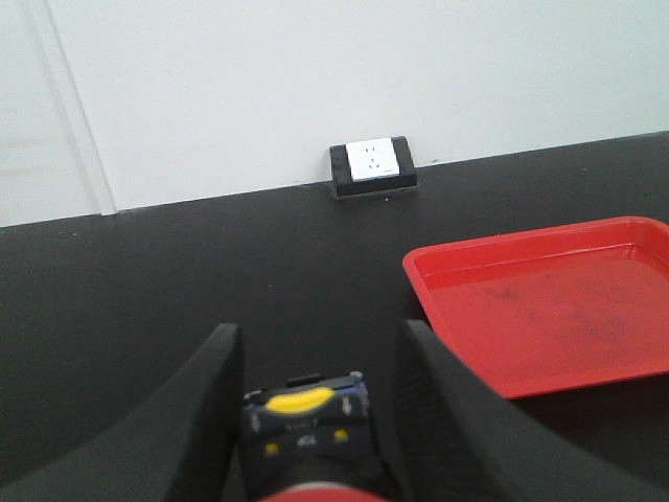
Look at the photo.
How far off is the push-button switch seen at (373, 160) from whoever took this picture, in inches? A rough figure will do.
Approximately 37 inches.
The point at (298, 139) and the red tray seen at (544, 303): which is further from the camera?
The point at (298, 139).
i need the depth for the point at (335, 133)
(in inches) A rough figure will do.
Approximately 38 inches.
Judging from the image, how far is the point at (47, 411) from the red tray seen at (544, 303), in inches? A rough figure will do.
Approximately 21 inches.
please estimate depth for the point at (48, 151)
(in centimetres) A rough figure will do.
Approximately 93 centimetres.
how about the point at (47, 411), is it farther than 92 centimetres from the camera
Nope.
